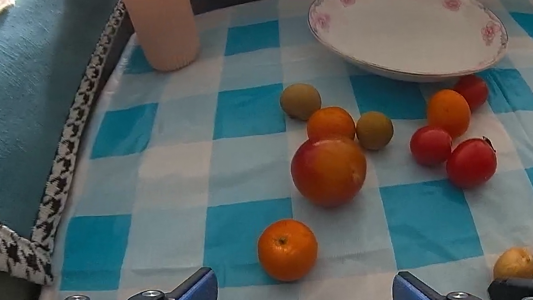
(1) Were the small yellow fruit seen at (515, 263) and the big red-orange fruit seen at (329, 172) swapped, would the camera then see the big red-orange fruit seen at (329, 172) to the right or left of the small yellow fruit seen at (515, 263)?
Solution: right
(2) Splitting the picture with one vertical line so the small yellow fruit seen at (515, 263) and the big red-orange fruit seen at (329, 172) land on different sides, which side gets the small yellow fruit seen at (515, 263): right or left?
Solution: right
